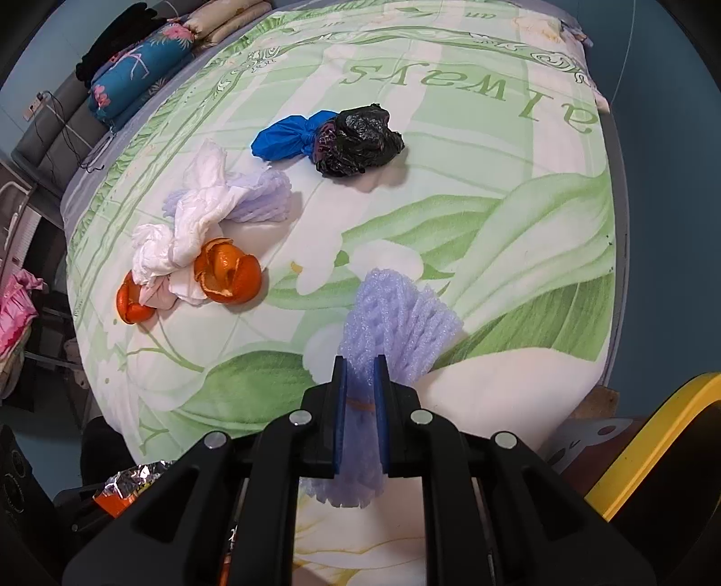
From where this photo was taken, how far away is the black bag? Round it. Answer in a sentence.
The camera's distance to the black bag comes out to 18 cm.
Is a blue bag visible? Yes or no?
Yes
